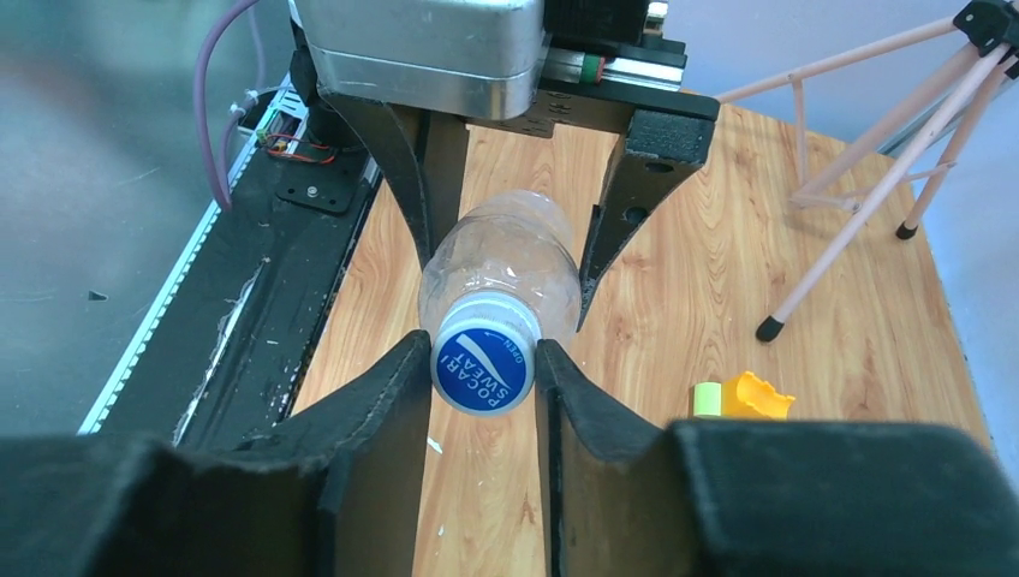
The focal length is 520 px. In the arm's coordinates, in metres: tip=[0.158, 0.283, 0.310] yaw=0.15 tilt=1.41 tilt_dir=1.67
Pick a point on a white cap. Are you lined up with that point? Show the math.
White cap: at (489, 329)
Where the gripper would land if lowered straight down: (483, 347)
Error right in the image ≈ -0.002 m
Error up in the image ≈ -0.002 m
Image right, in the arm's axes = (cos(yaw), sin(yaw)) = (cos(0.15), sin(0.15)) = (0.989, 0.149)
Image up, in the arm's axes = (-sin(yaw), cos(yaw)) = (-0.149, 0.989)
Move = error right × image right + error up × image up = -0.002 × (0.989, 0.149) + (-0.002) × (-0.149, 0.989) = (-0.002, -0.002) m
Target = tip + move = (0.158, 0.283) + (-0.002, -0.002) = (0.156, 0.281) m
Distance to move = √((-0.002)² + (-0.002)²) = 0.003 m
Lined up (within 0.02 m)? 0.003 < 0.02, so yes
